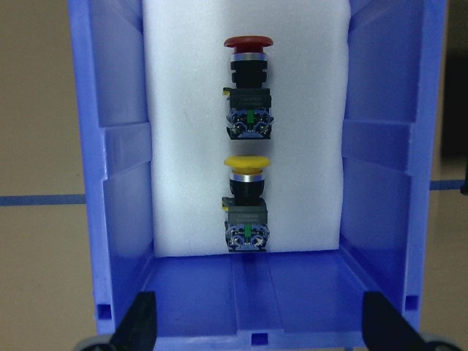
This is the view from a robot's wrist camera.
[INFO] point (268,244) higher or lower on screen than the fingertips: higher
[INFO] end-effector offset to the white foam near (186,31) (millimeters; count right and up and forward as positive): -55, 164, 140
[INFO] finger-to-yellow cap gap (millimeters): 125
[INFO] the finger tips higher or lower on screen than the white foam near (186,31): lower
